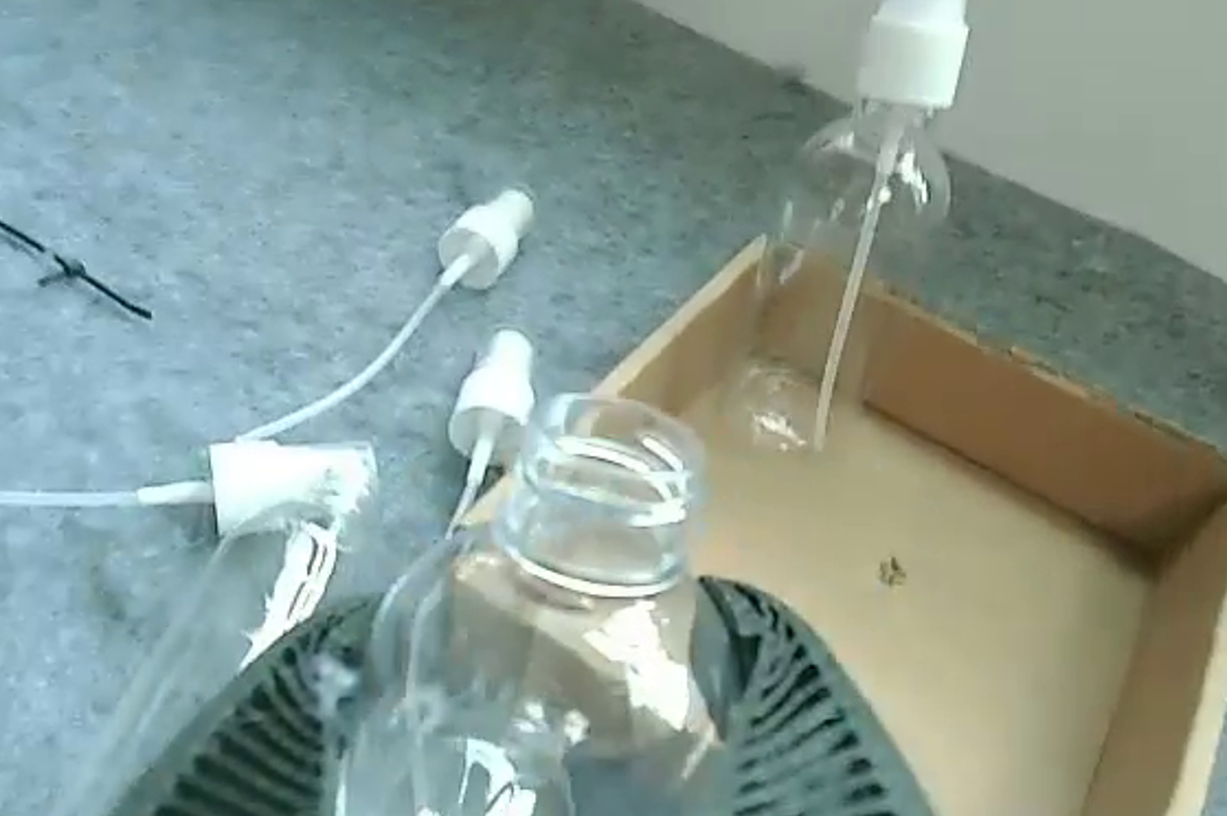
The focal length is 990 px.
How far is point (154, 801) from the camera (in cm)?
8.2
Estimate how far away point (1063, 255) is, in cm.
39.7
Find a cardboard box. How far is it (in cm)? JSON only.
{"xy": [1017, 553], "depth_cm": 28.6}
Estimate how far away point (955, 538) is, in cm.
28.8
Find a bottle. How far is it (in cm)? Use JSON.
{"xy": [870, 180], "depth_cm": 24.3}
